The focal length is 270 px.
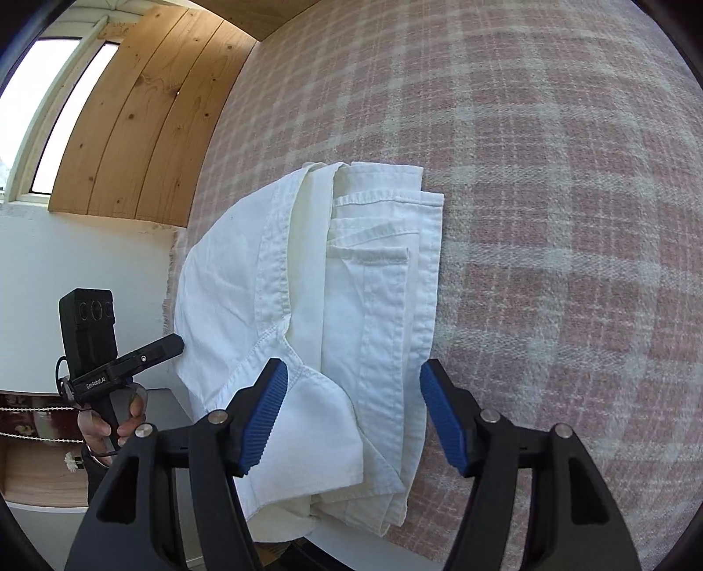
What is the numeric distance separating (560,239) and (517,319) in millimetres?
38

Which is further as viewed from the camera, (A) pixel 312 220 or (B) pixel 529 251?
(A) pixel 312 220

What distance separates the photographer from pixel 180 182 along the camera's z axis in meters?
0.335

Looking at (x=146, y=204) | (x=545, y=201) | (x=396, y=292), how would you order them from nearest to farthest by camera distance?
(x=545, y=201)
(x=396, y=292)
(x=146, y=204)

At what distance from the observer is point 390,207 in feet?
0.426

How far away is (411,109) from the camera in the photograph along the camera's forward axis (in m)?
0.129

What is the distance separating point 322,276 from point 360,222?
3.5 cm

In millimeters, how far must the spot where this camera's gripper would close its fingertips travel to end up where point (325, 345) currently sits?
22

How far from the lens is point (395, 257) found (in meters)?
0.126

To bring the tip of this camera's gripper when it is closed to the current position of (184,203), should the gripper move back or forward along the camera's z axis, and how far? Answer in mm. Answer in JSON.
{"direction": "forward", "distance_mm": 215}

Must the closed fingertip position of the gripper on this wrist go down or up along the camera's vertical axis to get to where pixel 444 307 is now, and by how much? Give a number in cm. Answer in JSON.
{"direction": "up", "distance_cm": 3.0}

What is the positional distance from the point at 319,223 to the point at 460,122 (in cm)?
9.5

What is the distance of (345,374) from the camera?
13.5cm

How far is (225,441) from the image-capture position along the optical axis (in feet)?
0.221

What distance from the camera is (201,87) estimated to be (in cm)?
30.8

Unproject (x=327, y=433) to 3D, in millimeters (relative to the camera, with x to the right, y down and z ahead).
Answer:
(-13, 71, 123)

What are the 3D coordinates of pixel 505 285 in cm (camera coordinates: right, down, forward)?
(6.3, -0.3, 9.9)

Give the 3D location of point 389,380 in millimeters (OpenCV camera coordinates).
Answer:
(17, 41, 123)

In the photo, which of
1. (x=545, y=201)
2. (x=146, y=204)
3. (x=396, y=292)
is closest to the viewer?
(x=545, y=201)

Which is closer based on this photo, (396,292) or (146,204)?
(396,292)

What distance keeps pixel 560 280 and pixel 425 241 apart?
0.064 metres

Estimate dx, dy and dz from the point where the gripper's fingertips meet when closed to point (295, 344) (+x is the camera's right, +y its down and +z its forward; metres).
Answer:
(-0.032, -0.009, 0.013)

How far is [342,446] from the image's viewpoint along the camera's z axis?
120 millimetres

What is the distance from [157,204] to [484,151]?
423 mm

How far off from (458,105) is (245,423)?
6.76 inches

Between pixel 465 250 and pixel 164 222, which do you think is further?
pixel 164 222

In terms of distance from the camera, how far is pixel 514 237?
0.096 meters
